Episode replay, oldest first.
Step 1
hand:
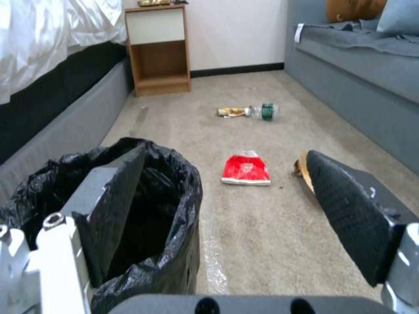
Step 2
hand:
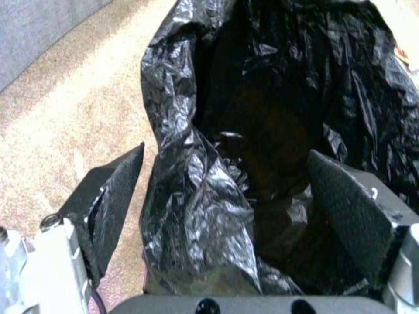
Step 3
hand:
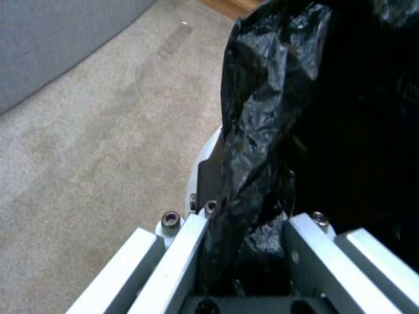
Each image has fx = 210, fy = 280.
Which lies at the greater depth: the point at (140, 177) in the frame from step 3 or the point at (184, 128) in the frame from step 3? the point at (184, 128) in the frame from step 3
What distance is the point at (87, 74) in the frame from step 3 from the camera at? around 55.3 centimetres
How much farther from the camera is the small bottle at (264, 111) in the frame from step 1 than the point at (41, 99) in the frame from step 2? 75.0 centimetres
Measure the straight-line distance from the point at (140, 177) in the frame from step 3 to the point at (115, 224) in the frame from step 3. around 8.8 centimetres
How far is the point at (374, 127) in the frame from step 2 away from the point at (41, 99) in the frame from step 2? around 46.8 centimetres
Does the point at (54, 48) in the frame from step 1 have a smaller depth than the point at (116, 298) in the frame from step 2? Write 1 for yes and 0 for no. 0
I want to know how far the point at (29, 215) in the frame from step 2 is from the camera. around 30.2 centimetres
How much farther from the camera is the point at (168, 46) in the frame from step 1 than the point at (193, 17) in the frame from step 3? 79.3 centimetres
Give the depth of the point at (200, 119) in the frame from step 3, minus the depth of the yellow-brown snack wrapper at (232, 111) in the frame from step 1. -62.8 centimetres
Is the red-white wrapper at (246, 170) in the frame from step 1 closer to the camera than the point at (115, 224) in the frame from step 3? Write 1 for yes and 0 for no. 0
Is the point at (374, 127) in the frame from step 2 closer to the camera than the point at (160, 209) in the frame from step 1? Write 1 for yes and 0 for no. 1
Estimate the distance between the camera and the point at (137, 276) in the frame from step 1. around 19.6 centimetres
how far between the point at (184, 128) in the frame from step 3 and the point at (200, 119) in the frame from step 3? around 5.2 centimetres
